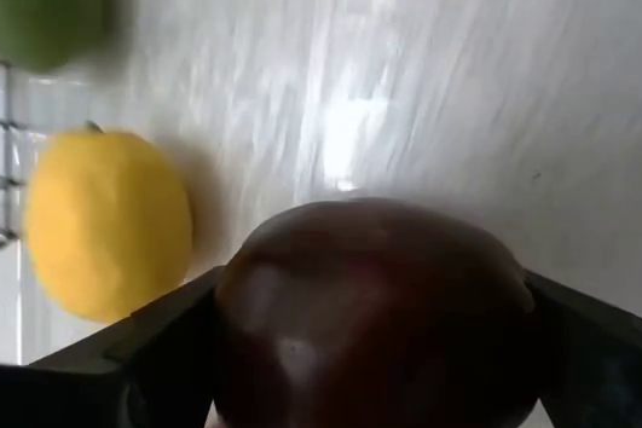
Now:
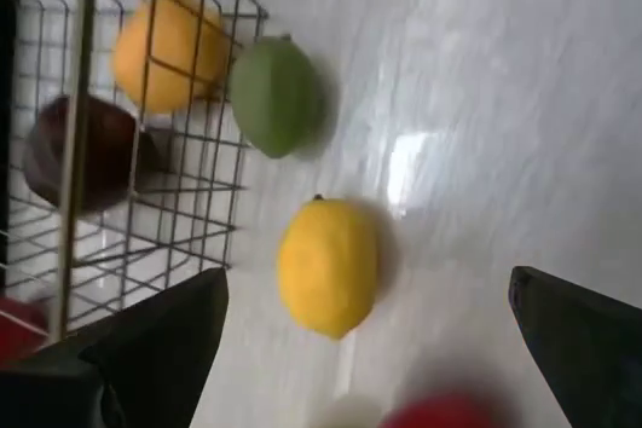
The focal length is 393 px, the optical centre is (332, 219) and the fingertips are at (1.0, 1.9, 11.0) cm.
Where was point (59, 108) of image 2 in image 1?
out of view
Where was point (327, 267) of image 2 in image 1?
[81, 226]
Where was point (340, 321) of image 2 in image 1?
[115, 303]
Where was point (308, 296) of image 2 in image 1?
[63, 268]
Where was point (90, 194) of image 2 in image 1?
out of view
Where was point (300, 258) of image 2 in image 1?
[49, 212]
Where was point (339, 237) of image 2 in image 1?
[100, 182]
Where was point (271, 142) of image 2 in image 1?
[15, 41]
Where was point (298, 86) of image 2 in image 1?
out of view
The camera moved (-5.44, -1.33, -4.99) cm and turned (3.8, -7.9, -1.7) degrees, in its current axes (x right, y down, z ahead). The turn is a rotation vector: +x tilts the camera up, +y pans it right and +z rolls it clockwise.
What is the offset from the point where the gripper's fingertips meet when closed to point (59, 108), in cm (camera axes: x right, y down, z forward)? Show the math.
Match in image 1: out of view, so can't triangulate
Depth ~ 21.9 cm
Right of the camera ~ -15.4 cm
Down from the camera ~ -6.3 cm
From the fingertips = (right, down, depth) - fingertips = (-15.4, -6.3, 21.9) - (1.0, 1.9, 11.0) = (-16.4, -8.2, 10.9) cm
Between the fingers? no
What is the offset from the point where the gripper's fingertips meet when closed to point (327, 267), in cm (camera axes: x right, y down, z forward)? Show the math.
Match in image 1: (81, 226)
Lens distortion: small
Corrected for the turn = (81, 226) rotated by (-3.8, 7.9, 1.7) degrees = (151, 245)
Shift in x = 151 - 327 = -176 px
Pixels from centre = 151 - 332 = -181 px
Depth = (focal length * move right - pixels from centre * move ahead) / shift = (393 * (-5.44) - (-181) * (-4.99)) / (-176) = (-2137.92 - 903.19) / (-176) = -3041.11 / (-176) = 17.3 cm
Right of the camera = (x - centre x) * depth / focal length = (327 - 332) * 17.3 / 393 = -0.2 cm
Down from the camera = (y - centre y) * depth / focal length = (267 - 219) * 17.3 / 393 = 2.1 cm
From the fingertips = (right, down, depth) - fingertips = (-0.2, 2.1, 17.3) - (1.0, 1.9, 11.0) = (-1.2, 0.2, 6.3) cm
Between the fingers? no
